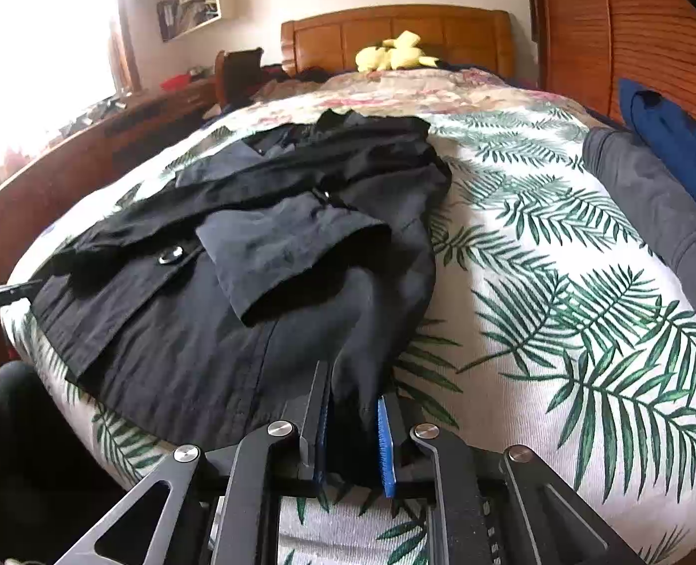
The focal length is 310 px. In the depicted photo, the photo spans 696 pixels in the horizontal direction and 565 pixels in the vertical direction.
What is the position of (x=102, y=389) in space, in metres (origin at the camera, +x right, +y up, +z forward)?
(-0.166, -0.070, 0.149)

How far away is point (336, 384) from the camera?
0.118 metres

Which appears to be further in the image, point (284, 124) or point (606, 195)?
point (284, 124)

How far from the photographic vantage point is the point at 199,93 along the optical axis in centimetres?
152.0

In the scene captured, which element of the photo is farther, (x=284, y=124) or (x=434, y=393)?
(x=284, y=124)

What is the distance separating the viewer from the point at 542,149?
377 mm

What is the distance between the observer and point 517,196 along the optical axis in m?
0.293

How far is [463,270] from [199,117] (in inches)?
77.05

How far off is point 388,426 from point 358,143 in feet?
1.176

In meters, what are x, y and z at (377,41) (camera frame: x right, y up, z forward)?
(0.172, 1.455, 1.427)

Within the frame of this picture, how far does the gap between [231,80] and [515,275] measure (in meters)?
1.592

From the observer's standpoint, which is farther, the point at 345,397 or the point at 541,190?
the point at 541,190

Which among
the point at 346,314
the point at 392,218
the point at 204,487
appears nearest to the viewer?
the point at 204,487

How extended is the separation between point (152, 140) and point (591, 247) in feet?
5.867

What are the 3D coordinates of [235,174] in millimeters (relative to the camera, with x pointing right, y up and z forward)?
(-131, 127, 328)

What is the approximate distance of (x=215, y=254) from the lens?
0.697ft

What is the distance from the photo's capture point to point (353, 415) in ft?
0.359

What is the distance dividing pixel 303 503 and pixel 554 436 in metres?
0.116

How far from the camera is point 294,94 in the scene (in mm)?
1366

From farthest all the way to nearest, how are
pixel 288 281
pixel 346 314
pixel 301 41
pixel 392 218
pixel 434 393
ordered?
pixel 301 41 → pixel 392 218 → pixel 288 281 → pixel 346 314 → pixel 434 393

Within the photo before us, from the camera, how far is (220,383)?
5.68 inches

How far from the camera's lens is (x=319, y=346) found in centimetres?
14.9

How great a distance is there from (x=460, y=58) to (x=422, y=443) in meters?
1.986
